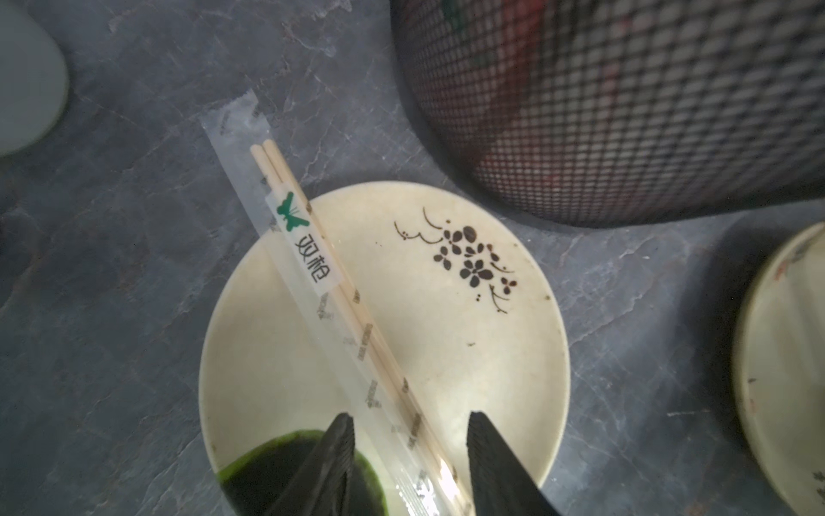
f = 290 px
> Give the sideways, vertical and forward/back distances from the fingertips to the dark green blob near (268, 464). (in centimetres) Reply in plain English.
To get to the dark green blob near (268, 464): 5.7 cm left, 3.3 cm down and 0.7 cm forward.
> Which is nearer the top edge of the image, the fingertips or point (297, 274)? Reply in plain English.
Point (297, 274) is nearer the top of the image than the fingertips.
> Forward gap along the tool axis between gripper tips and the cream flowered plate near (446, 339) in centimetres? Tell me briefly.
The cream flowered plate near (446, 339) is 4.3 cm ahead.
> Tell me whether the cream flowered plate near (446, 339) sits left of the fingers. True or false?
false
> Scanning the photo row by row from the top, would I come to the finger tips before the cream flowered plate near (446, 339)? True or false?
False.
